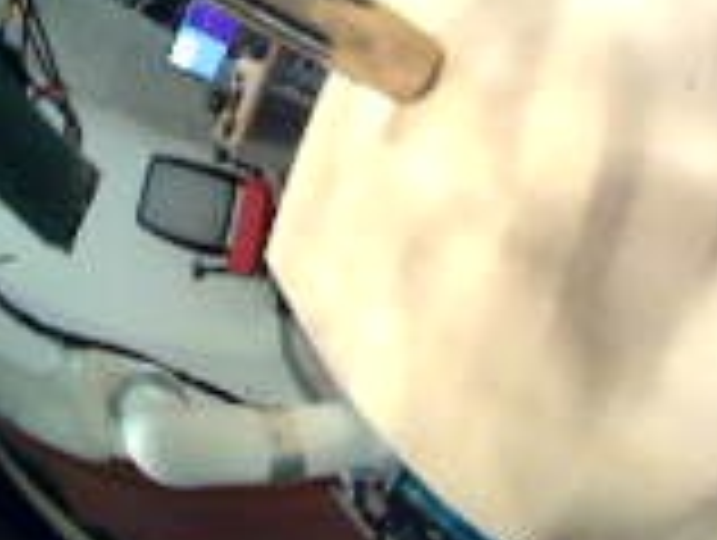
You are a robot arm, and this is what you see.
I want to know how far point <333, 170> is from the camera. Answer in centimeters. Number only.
56.4
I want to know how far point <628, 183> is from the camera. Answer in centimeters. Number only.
18.4
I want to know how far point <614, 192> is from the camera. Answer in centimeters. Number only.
19.3
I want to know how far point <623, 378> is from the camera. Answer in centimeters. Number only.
19.7
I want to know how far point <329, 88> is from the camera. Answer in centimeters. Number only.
64.1
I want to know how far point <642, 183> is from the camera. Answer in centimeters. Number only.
17.5
